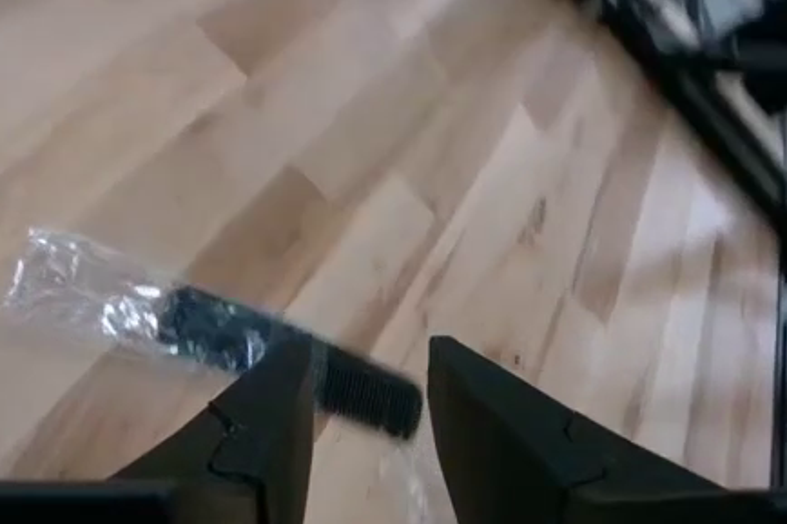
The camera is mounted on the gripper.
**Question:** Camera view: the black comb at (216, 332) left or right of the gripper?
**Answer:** left

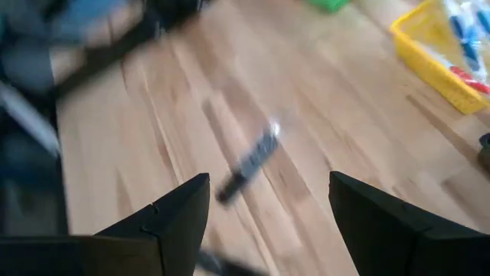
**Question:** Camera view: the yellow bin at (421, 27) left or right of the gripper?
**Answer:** right

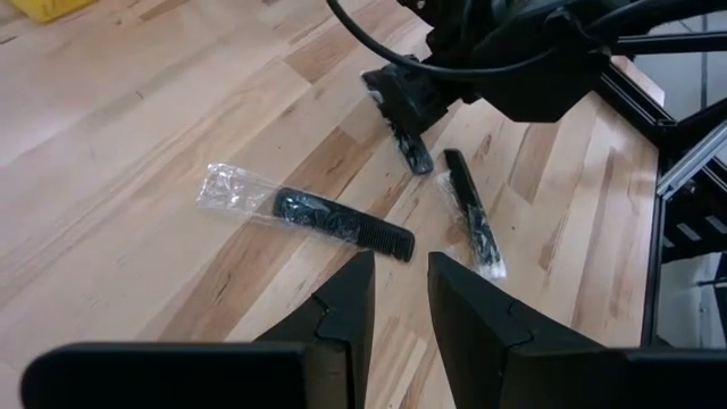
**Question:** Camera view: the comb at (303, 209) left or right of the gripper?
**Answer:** left

